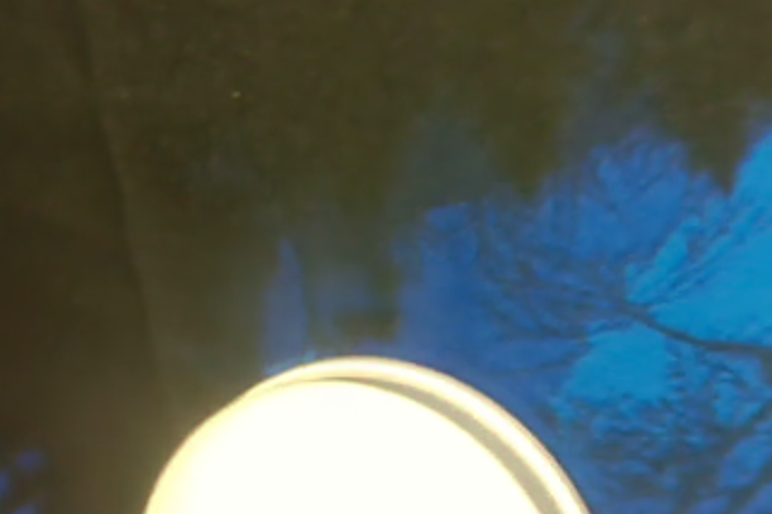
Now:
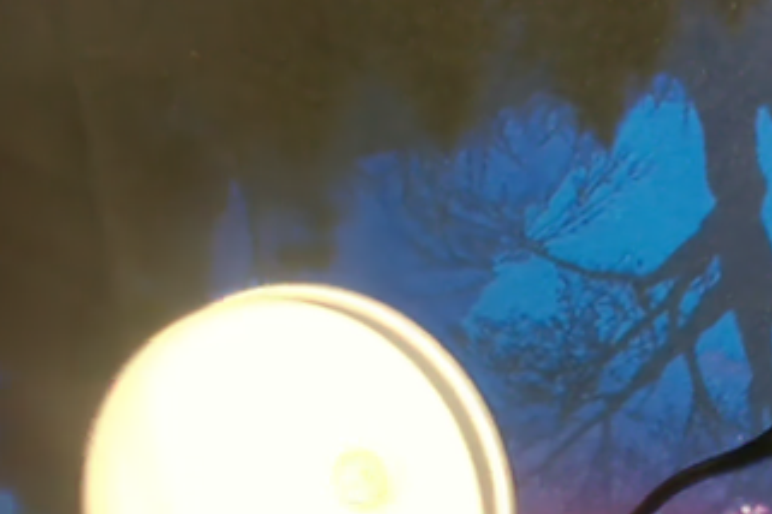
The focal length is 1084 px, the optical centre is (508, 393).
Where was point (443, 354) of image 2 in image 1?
[530, 441]
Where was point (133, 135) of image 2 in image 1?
[171, 189]
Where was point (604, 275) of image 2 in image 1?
[724, 346]
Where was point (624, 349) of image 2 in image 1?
[749, 435]
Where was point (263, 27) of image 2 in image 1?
[310, 60]
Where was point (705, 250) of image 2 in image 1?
out of view
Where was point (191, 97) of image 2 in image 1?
[233, 143]
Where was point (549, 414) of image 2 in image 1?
[659, 511]
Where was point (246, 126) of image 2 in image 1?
[296, 175]
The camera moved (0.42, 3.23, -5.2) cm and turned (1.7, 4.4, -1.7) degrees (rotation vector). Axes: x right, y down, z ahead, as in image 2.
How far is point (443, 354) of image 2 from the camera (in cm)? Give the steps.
Same point in image 1: (530, 441)
Lens distortion: small
Corrected for the turn = (530, 441) rotated by (-1.7, -4.4, 1.7) degrees = (445, 473)
Parallax in y = 473 - 354 = 119 px
Pixels from centre = 473 - 393 = 80 px
Depth = (focal length * move down - pixels from centre * move ahead) / parallax = (1084 * 3.23 - 80 * (-5.2)) / 119 = (3501.32 - (-416)) / 119 = 3917.32 / 119 = 32.9 cm
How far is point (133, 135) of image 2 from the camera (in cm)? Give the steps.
Same point in image 1: (171, 189)
Lens distortion: small
Corrected for the turn = (171, 189) rotated by (-1.7, -4.4, 1.7) degrees = (85, 206)
Parallax in y = 206 - 135 = 71 px
Pixels from centre = 206 - 393 = -187 px
Depth = (focal length * move down - pixels from centre * move ahead) / parallax = (1084 * 3.23 - (-187) * (-5.2)) / 71 = (3501.32 - 972.4) / 71 = 2528.92 / 71 = 35.6 cm
